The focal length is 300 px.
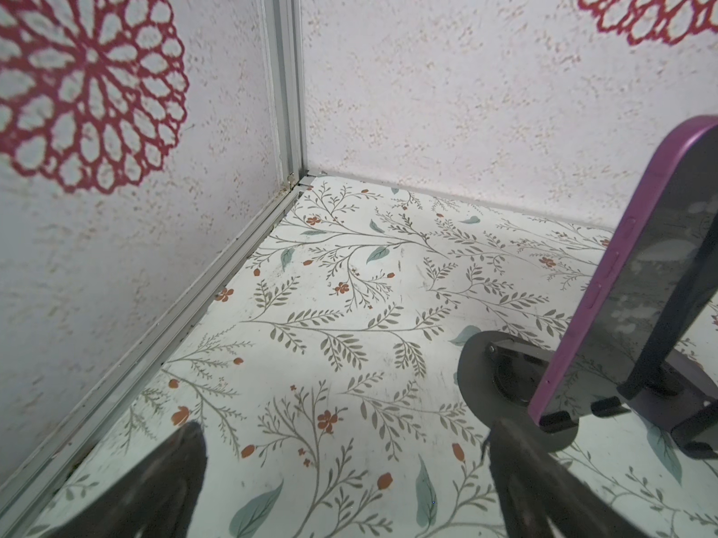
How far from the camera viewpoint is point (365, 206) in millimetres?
384

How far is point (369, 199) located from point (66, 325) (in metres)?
0.317

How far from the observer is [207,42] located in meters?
0.285

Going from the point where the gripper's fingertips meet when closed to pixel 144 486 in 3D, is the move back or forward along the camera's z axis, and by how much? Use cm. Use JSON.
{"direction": "back", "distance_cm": 2.8}

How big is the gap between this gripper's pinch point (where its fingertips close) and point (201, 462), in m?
0.044

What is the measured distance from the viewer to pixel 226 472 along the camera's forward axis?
175mm

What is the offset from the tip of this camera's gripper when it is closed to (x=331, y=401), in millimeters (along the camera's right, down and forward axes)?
(-16, 36, 114)

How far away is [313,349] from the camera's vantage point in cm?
23.5

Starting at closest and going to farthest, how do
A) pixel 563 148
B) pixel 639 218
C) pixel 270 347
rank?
1. pixel 639 218
2. pixel 270 347
3. pixel 563 148

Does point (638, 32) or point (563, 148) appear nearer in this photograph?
point (638, 32)

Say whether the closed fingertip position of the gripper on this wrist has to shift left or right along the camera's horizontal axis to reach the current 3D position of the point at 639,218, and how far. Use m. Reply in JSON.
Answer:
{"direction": "right", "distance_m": 0.101}

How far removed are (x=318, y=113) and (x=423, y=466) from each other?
0.423 meters

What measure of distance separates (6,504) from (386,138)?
48.4 centimetres

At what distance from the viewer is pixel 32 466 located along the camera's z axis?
0.209m

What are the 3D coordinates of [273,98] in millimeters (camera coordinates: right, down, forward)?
(-118, -217, 405)

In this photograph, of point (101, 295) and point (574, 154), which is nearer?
point (101, 295)

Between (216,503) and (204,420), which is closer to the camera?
(216,503)

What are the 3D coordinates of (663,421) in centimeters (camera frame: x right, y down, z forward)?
(20.6, 9.6, 21.1)

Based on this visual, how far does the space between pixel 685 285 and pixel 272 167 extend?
441 millimetres

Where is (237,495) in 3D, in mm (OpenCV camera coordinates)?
(-69, 119, 168)

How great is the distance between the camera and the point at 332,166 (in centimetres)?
48.0

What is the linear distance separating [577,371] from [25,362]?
13.42 inches

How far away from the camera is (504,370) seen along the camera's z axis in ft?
0.737

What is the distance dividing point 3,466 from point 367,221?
349 millimetres

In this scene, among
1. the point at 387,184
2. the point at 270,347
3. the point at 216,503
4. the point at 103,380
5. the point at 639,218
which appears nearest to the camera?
the point at 639,218

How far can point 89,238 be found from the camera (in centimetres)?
22.2

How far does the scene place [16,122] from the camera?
16.9cm
